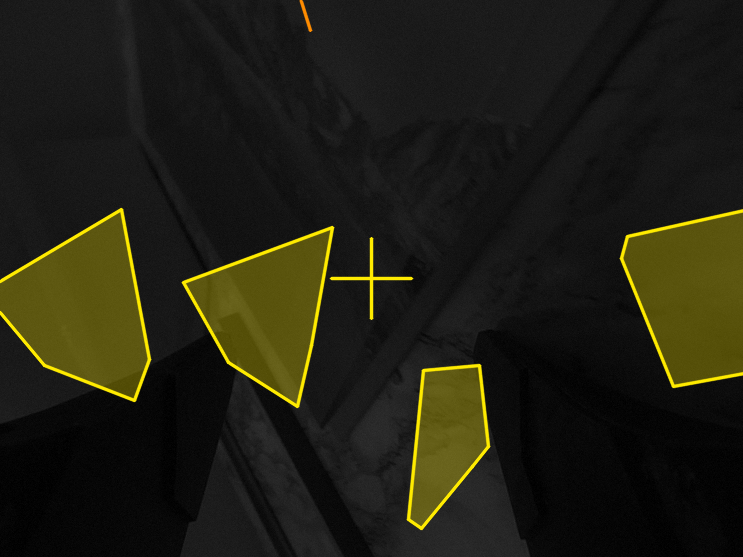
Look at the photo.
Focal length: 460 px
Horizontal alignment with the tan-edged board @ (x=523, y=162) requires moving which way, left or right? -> right
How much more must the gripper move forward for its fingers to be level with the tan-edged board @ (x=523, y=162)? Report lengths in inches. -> 0.7
